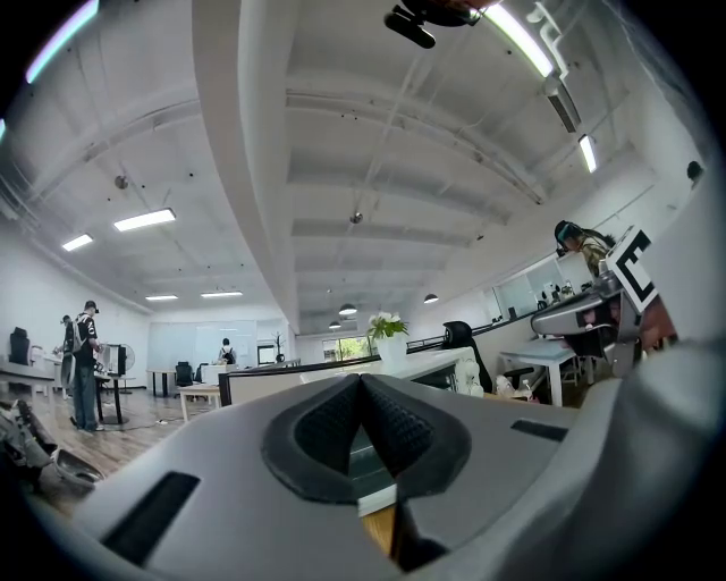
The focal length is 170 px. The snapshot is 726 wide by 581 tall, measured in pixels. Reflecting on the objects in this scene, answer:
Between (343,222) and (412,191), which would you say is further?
(343,222)

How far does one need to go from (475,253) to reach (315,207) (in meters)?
4.833

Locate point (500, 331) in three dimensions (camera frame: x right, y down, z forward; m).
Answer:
(1.514, 0.426, 1.497)

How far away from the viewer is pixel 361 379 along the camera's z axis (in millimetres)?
103

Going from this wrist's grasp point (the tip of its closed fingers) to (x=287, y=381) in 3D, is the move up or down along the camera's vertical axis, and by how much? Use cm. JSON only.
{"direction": "down", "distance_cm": 45.1}

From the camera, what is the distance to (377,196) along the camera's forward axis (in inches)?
112.37

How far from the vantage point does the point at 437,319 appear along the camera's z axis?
578.6 centimetres

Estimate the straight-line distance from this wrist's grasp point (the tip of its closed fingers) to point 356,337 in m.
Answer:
6.325

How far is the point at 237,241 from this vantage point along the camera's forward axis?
10.725ft

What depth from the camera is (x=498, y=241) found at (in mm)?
4039

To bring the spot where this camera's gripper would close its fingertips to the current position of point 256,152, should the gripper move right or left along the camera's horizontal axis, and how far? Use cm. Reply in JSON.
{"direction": "left", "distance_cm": 70.8}

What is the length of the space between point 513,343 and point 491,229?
13.827 ft

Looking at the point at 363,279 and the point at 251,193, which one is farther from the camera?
the point at 363,279

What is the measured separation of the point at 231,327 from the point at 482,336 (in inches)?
229.90

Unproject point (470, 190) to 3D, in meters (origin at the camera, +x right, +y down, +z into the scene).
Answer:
(2.254, -2.079, 2.809)

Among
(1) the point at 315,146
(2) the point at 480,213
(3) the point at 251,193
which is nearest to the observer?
(3) the point at 251,193

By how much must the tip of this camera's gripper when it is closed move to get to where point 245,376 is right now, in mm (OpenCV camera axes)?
(-644, 419, 689)

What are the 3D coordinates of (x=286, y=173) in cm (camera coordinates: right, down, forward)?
(-104.5, -171.8, 205.8)

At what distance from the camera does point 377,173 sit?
2381mm

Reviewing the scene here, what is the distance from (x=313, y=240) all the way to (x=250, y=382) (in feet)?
11.334

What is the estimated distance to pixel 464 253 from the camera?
5052mm

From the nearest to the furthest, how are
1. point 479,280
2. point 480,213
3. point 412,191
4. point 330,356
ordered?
point 412,191 < point 480,213 < point 479,280 < point 330,356

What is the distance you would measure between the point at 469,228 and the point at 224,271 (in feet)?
23.095

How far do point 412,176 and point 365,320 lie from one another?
494.8 cm

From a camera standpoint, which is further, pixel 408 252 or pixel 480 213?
pixel 408 252

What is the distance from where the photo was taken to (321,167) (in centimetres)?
217.3

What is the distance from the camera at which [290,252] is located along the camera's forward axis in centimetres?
393.0
